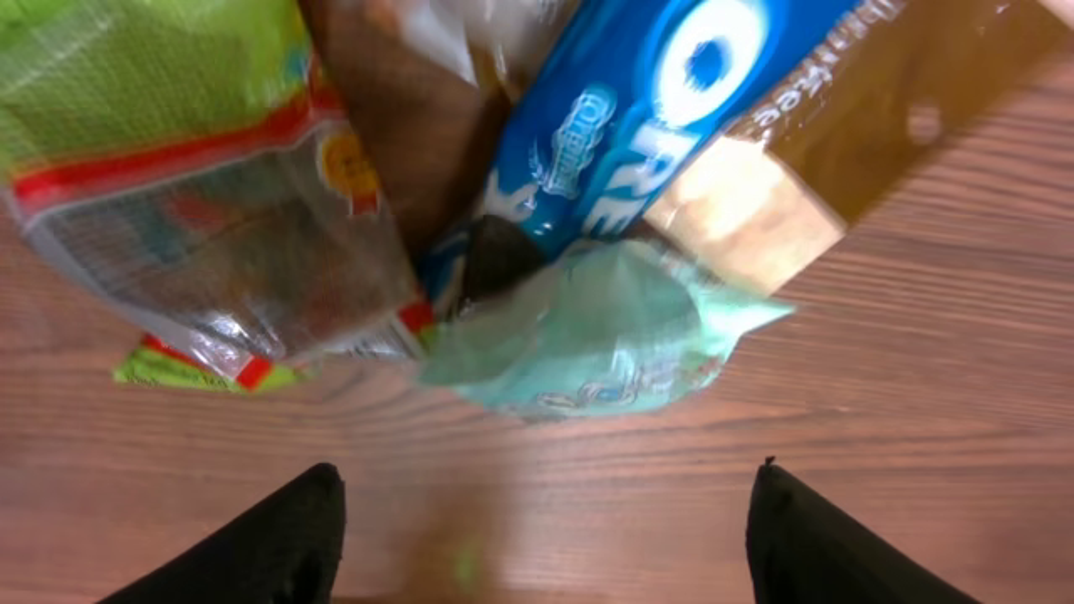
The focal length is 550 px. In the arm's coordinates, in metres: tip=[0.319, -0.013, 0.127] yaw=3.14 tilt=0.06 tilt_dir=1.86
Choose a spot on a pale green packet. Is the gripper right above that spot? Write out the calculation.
Pale green packet: pixel (594, 309)
Spot straight below the gripper: (533, 309)
Gap right in the image ≈ 0.016 m
Gap up in the image ≈ 0.006 m
Image right, in the arm's axes = (cos(yaw), sin(yaw)) = (cos(3.14), sin(3.14)) = (-1.000, 0.002)
Image up, in the arm's axes = (-sin(yaw), cos(yaw)) = (-0.002, -1.000)
Move = gap right * image right + gap up * image up = 0.016 * (-1.000, 0.002) + 0.006 * (-0.002, -1.000) = (-0.016, -0.006) m
Goal = tip + move = (0.319, -0.013) + (-0.016, -0.006) = (0.303, -0.019) m
Length of the move = sqrt((-0.016)^2 + (-0.006)^2) = 0.017 m
Lined up (within 0.02 m)? 0.017 < 0.02, so yes
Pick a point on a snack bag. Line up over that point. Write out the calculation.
Snack bag: pixel (195, 198)
Spot straight below the gripper: (533, 309)
Gap right in the image ≈ -0.095 m
Gap up in the image ≈ 0.027 m
Image right, in the arm's axes = (cos(yaw), sin(yaw)) = (cos(3.14), sin(3.14)) = (-1.000, 0.002)
Image up, in the arm's axes = (-sin(yaw), cos(yaw)) = (-0.002, -1.000)
Move = gap right * image right + gap up * image up = -0.095 * (-1.000, 0.002) + 0.027 * (-0.002, -1.000) = (0.095, -0.027) m
Goal = tip + move = (0.319, -0.013) + (0.095, -0.027) = (0.414, -0.040) m
Length of the move = sqrt(0.095^2 + (-0.027)^2) = 0.099 m
Already lined up (within 0.02 m)? 0.099 >= 0.02, so no
